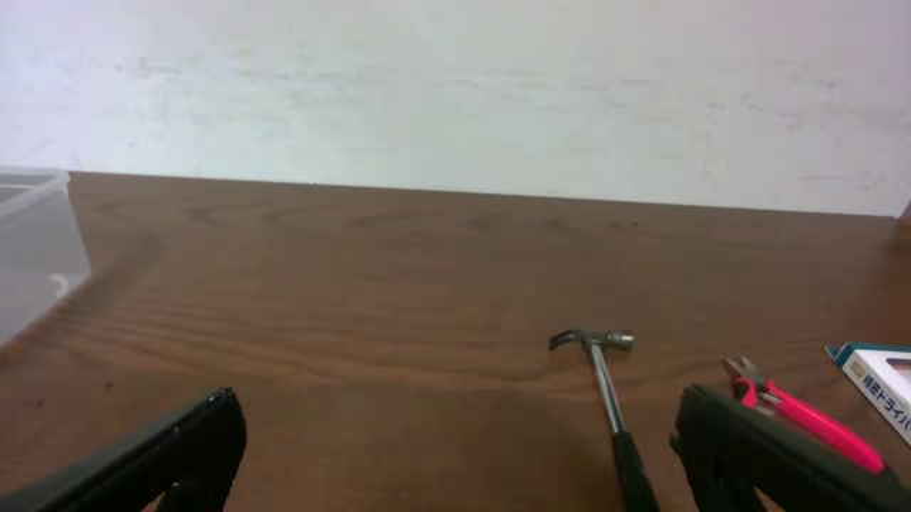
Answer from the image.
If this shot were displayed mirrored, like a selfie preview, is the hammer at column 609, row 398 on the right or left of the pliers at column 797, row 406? right
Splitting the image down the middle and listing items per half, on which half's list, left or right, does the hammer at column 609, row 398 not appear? left
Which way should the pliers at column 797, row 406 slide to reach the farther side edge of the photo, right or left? left
